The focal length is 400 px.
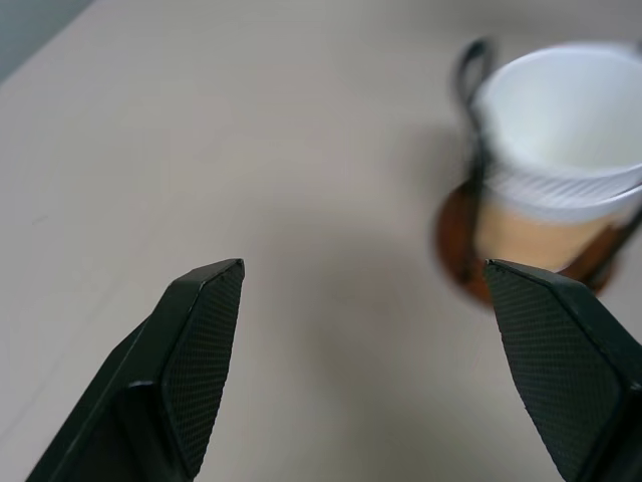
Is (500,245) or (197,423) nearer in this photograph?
(197,423)

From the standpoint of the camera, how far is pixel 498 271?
0.10 metres

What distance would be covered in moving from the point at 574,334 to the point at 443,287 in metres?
0.18

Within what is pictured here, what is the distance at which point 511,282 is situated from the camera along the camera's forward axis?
0.294 feet

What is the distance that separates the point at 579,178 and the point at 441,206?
127mm

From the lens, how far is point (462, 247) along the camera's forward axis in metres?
0.25

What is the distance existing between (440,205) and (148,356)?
248 millimetres

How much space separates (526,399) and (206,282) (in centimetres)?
7.2

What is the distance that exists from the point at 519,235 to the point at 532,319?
0.13 metres

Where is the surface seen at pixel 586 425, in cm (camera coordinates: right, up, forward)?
(4.4, -3.0, 6.5)

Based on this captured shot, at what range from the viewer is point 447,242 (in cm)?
26.0

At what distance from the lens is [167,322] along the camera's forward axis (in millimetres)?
67

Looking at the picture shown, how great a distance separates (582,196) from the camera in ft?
0.52

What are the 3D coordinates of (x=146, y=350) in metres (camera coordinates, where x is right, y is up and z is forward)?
(-0.028, -0.017, 0.062)

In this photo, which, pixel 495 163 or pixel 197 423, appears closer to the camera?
pixel 197 423

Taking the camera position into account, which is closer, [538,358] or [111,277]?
[538,358]

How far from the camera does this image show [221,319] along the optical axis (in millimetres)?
85

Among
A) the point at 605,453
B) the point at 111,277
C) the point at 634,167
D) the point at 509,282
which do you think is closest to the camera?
the point at 605,453

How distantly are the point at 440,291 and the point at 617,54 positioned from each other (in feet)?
0.48

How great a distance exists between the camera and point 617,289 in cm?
21.8

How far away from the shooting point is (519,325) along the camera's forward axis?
0.285 ft

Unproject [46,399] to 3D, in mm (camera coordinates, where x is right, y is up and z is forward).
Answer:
(-195, -112, 278)

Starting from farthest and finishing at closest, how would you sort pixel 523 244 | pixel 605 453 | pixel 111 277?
pixel 111 277 > pixel 523 244 > pixel 605 453
